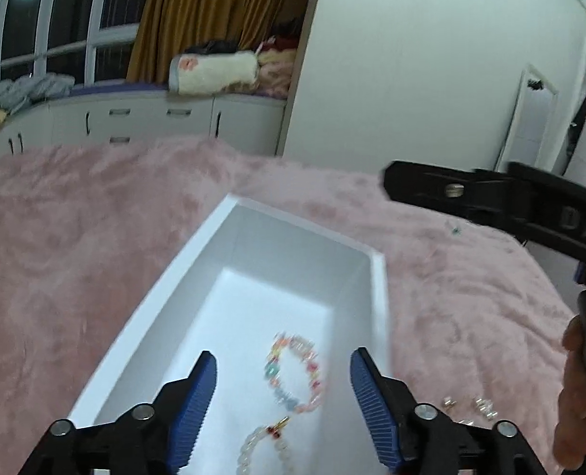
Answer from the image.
Measured from the camera, is pixel x=446, y=441 farther than pixel x=493, y=404? Return a boolean.

false

Measured from the camera, is pixel x=347, y=249 farther than pixel x=204, y=188? Return a boolean.

false

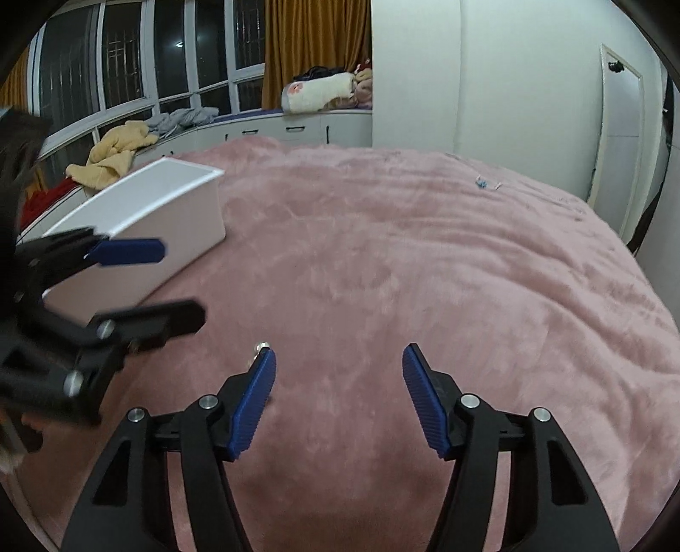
Measured from the camera, is pixel x=524, y=211 farther than pixel x=237, y=249? Return a boolean.

true

Measured from the camera, is pixel x=530, y=376 farther than pixel x=319, y=209? Return a boolean.

false

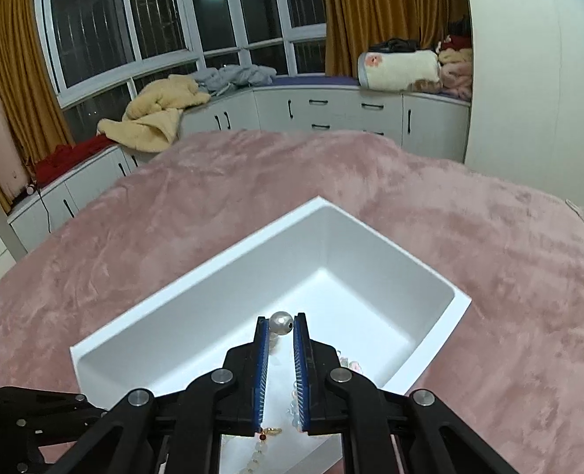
Measured from the camera, is pixel x=335, y=186 farther than pixel x=231, y=272? Return a boolean.

true

Measured from the camera, is pixel x=510, y=297 farther than pixel x=324, y=106? Return a boolean.

false

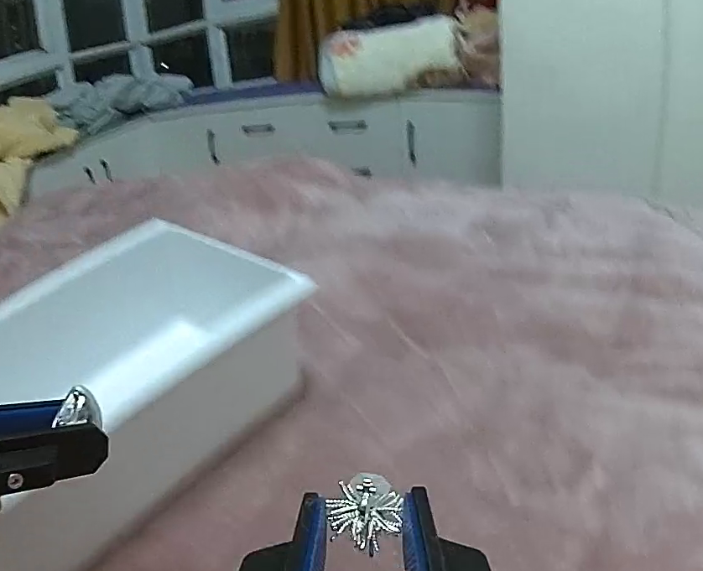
Measured from the camera, is pixel x=528, y=56 farther than pixel x=35, y=544? Return a boolean.

true

Measured from the camera, is pixel x=325, y=262 farther than pixel x=687, y=466? Return a boolean.

true

